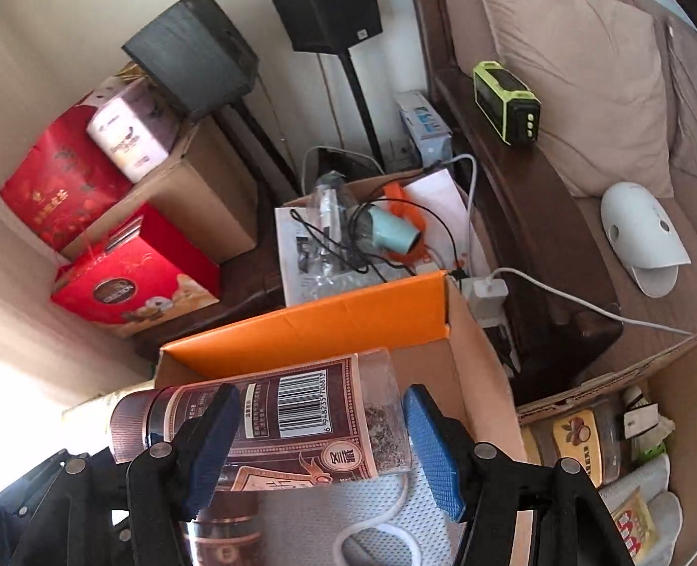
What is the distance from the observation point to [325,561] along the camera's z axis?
0.573 feet

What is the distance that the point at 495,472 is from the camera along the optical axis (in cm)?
6.4

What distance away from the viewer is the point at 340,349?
253 mm

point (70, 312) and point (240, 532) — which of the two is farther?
point (70, 312)

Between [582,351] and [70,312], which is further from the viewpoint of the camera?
[70,312]

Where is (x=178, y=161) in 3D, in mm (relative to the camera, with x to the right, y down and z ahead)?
(-268, -203, 424)

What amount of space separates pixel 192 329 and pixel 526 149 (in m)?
0.693

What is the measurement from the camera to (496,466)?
0.067m

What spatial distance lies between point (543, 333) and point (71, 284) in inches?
29.97

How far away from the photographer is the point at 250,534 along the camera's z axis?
16.7 centimetres

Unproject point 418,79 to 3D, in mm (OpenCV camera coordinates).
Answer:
(197, -546, 695)

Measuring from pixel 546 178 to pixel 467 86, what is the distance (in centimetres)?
32.1

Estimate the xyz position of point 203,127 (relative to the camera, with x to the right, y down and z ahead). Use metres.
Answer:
(-0.275, -0.313, 0.514)

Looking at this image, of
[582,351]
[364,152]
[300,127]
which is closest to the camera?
[582,351]

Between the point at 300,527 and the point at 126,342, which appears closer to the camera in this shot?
the point at 300,527

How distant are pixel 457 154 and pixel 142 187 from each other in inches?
23.55

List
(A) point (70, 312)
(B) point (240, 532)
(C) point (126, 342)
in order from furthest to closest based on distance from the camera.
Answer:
(C) point (126, 342), (A) point (70, 312), (B) point (240, 532)

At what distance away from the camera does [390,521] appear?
178 mm

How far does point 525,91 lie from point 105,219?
0.711 meters

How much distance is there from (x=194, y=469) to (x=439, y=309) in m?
0.195

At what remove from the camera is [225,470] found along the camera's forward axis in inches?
4.38

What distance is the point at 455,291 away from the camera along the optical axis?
0.628 ft

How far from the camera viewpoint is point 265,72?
606mm
